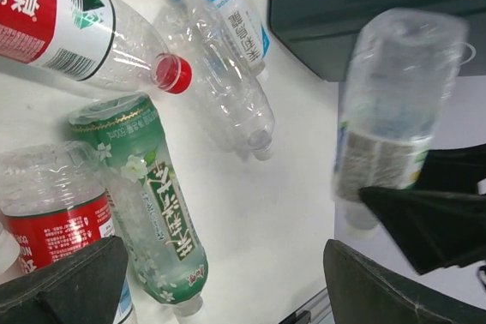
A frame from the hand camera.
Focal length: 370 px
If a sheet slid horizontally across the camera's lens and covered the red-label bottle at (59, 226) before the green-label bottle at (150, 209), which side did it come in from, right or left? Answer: Left.
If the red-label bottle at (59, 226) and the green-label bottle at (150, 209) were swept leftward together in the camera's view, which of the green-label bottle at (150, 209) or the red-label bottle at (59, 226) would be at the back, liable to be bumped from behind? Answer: The green-label bottle.
